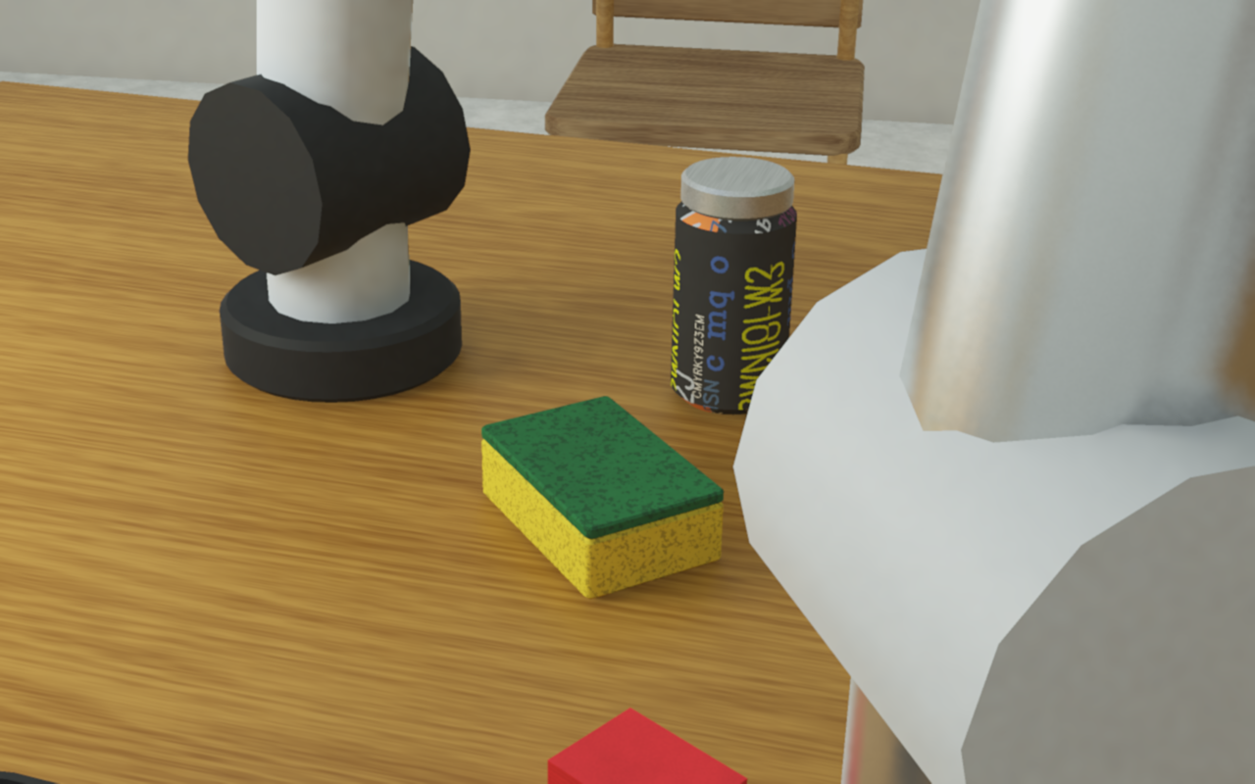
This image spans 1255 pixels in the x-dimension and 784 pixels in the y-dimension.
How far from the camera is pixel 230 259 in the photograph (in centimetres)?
103.7

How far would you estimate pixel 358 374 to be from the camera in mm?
854

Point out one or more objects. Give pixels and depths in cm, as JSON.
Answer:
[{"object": "sponge", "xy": [602, 495], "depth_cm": 71.0}]

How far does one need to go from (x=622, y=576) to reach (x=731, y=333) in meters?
0.17

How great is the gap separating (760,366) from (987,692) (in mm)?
535

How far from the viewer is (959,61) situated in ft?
12.28

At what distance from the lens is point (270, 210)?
2.716 feet

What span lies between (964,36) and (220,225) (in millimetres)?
3100

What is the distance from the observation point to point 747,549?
0.74 metres

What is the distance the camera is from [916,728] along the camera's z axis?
1.113ft

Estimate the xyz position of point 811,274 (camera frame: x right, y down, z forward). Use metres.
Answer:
(0.114, -0.073, 1.028)

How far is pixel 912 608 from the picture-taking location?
33.4cm

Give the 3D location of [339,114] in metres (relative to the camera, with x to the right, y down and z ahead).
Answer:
(-0.141, -0.137, 0.815)

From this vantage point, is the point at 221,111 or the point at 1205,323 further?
the point at 221,111

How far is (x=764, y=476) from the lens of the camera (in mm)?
397

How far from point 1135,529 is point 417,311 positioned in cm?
61.8

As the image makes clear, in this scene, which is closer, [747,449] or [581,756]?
[747,449]
